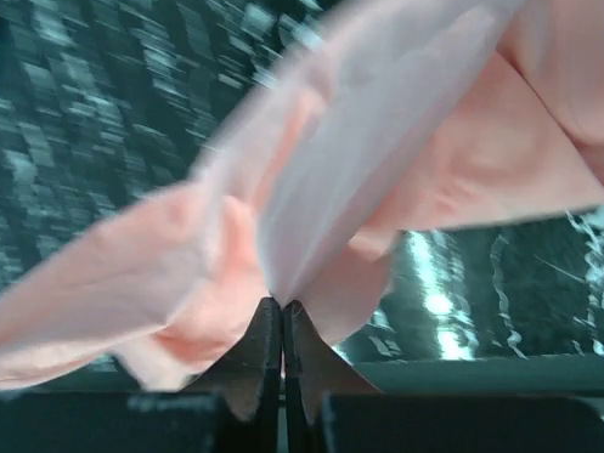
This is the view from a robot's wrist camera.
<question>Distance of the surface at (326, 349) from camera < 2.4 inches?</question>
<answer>no</answer>
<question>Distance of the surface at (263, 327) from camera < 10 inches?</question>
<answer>yes</answer>
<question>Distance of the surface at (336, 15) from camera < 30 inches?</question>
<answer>yes</answer>
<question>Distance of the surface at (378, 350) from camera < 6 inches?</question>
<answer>no</answer>
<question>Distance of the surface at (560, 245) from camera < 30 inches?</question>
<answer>yes</answer>
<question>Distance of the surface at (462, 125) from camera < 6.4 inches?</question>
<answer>no</answer>
